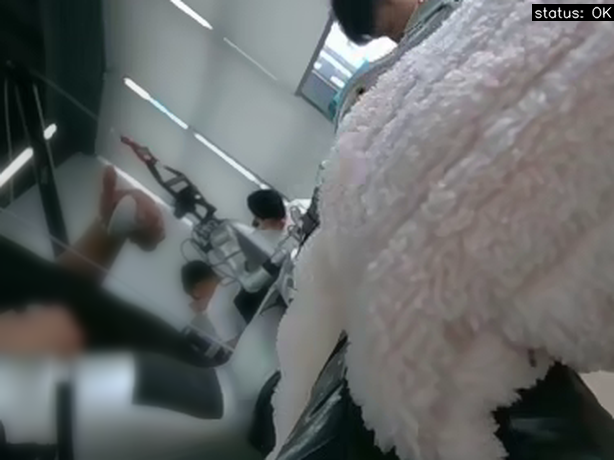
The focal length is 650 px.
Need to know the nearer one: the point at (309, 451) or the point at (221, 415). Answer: The point at (309, 451).
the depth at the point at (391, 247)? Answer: 6.4 cm.
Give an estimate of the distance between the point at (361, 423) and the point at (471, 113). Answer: 3.2 cm.
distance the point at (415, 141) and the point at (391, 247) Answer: 1.1 cm.
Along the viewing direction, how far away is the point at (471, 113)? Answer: 6.3 cm.
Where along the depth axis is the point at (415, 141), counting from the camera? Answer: 6.6 cm.
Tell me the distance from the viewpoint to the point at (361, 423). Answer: 5.9 cm.
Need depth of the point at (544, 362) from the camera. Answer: 5.9 cm.
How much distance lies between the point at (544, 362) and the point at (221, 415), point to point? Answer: 30.2 cm.
